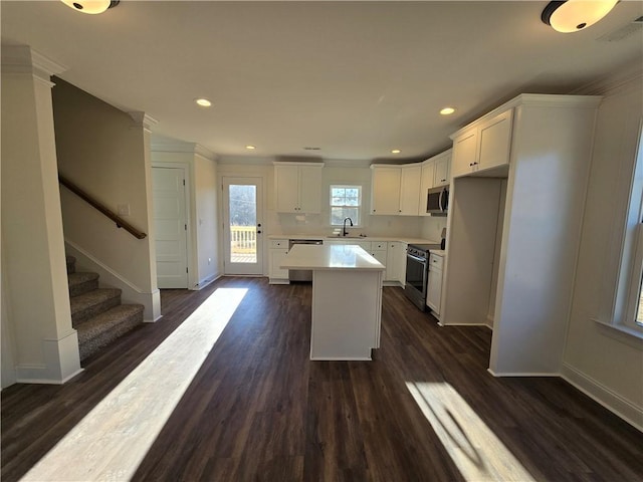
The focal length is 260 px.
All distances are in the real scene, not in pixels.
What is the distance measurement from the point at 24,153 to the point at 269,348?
2484 millimetres

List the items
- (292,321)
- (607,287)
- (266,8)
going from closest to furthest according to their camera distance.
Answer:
1. (266,8)
2. (607,287)
3. (292,321)

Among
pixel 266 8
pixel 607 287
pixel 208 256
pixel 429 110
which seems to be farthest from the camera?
pixel 208 256

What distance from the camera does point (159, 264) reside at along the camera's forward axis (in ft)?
14.9

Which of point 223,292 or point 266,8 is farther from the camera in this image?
point 223,292

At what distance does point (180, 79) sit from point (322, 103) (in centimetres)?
121

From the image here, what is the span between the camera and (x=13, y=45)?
1.72 meters

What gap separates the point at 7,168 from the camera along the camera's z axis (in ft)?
6.11

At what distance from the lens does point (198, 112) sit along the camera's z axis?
9.30 feet

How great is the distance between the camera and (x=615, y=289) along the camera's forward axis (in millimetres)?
1923

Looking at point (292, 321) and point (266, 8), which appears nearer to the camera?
point (266, 8)

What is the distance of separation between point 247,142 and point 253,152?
2.53 ft

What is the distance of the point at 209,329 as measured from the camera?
3035 mm

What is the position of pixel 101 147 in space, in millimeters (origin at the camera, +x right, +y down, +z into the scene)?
(-2496, -1068, 2959)

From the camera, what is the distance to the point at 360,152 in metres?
4.57

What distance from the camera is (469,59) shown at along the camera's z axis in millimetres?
1731

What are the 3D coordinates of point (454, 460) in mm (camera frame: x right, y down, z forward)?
(763, 1258, 1491)

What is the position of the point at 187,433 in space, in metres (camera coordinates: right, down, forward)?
(-0.84, 1.21, 1.63)

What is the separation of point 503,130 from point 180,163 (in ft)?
14.7

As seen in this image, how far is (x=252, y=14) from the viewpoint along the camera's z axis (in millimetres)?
1370

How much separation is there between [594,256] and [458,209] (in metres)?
1.30

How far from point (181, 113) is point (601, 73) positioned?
3.74m

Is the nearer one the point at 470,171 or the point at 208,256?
the point at 470,171
